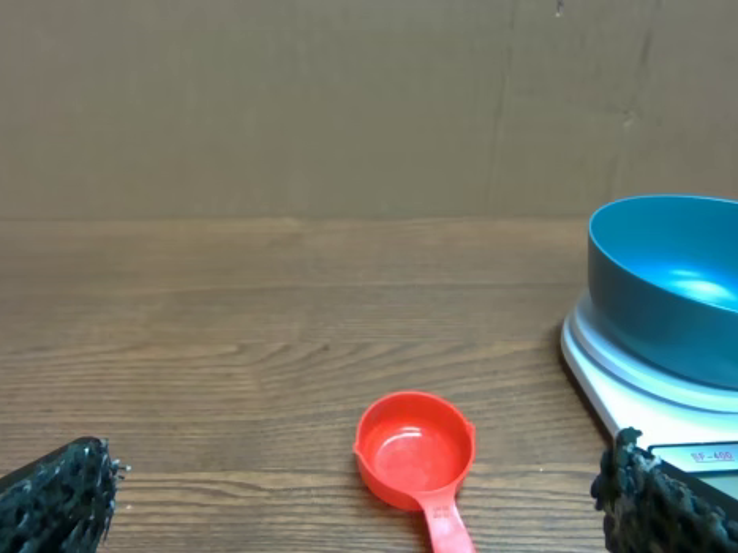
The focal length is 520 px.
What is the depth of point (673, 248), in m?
0.394
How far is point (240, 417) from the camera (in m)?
0.334
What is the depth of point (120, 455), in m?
0.307
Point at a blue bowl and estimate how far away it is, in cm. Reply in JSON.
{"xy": [729, 282], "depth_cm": 38.2}
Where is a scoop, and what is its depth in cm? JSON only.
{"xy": [416, 433], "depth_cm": 30.6}
